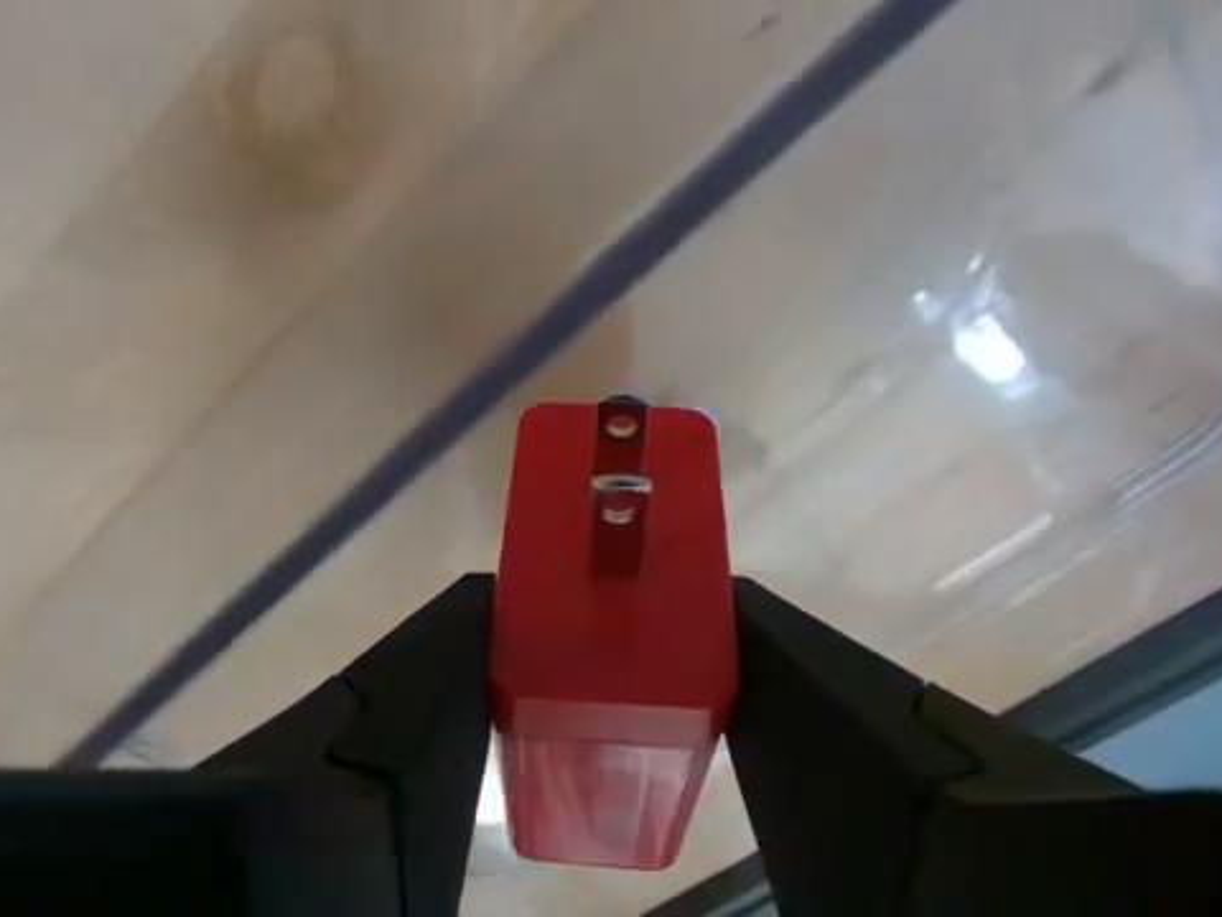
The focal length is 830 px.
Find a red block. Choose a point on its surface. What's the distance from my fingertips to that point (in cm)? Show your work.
Where the fingertips would meet: pixel (600, 611), depth ≈ 11.0 cm
Red block: pixel (614, 632), depth ≈ 9.2 cm
Forward = object depth − fingertip depth = 9.2 − 11.0 = -1.8 cm
Right of the fingertips ≈ 0.0 cm
Down from the fingertips ≈ -0.1 cm
Total distance = √(forward² + right² + down²) = √((-1.8)² + 0.0² + (-0.1)²) = 1.8 cm
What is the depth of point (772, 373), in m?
0.147
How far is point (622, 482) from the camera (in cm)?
9.0
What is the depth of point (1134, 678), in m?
0.214
